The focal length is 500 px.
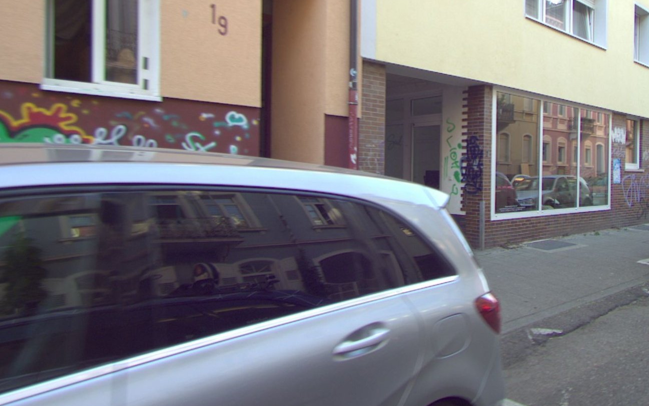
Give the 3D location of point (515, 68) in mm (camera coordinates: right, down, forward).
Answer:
(3467, -2347, 8604)

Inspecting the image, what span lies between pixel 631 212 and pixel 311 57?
1021 cm

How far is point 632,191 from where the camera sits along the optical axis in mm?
12199

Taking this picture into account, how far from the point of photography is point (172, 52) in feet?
16.5

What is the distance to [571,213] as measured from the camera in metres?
10.3

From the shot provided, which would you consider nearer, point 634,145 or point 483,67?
point 483,67

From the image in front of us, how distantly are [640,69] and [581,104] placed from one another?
123 inches

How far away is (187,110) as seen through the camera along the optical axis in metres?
5.17

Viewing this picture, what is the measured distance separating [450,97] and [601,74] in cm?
435

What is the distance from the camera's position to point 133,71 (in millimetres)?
5260

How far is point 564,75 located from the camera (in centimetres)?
961

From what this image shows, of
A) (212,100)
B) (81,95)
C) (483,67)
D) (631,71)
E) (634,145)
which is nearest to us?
(81,95)

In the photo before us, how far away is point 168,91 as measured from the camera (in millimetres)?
5027

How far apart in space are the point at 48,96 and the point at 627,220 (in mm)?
12637

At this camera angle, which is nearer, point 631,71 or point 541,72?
point 541,72

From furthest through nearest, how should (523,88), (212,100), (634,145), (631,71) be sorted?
1. (634,145)
2. (631,71)
3. (523,88)
4. (212,100)

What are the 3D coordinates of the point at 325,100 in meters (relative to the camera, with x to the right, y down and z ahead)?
(0.02, -1.23, 6.18)

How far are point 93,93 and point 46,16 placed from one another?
88cm

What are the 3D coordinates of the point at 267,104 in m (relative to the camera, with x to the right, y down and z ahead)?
(-0.82, -1.39, 7.34)

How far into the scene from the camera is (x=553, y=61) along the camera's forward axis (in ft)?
30.6

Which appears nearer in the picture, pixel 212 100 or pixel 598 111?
pixel 212 100

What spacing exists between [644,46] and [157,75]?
1308 cm

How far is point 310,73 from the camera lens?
253 inches
